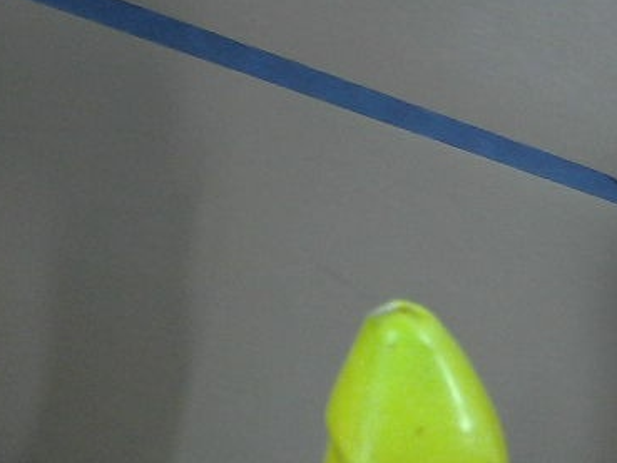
> camera distance: point <4, 415> less than point <599, 42>?
Yes
> Give me the direct distance from point <408, 86> to point <228, 92>. Round it. Say it as you would aloud.
Seven centimetres
> Give me the depth of point <201, 106>. Round it. Say it as you would aloud.
Twenty-seven centimetres
> How much is the distance from point <433, 10> to point <388, 87>? Round it. Say it as you would aloud.
Three centimetres
> Point <388, 87> — depth? Round it. Say it as you would aloud.
Twenty-eight centimetres
> Please tell me the depth of point <408, 86> as seen from the camera. Round it. Say it as you would aloud.
Twenty-eight centimetres
> Has point <433, 10> got more than 45 centimetres of space between it and the camera?
No
> Report the point-to-point distance between point <201, 106> and point <599, 42>. Round it. Say it as you would aloud.
Sixteen centimetres
